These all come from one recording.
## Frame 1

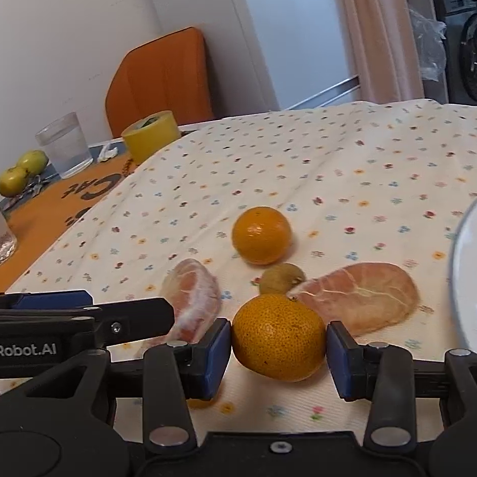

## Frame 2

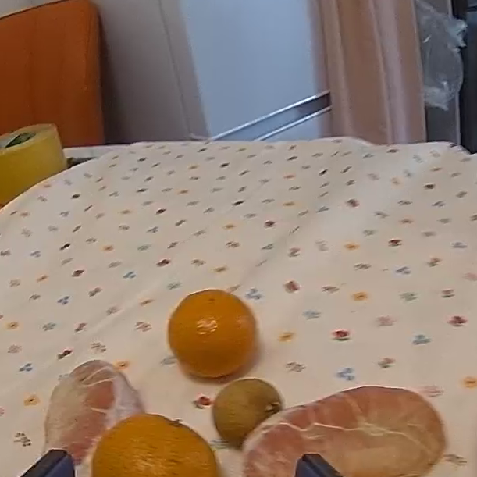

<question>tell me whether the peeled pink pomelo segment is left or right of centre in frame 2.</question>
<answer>Left.</answer>
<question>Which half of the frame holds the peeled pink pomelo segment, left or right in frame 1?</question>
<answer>Right.</answer>
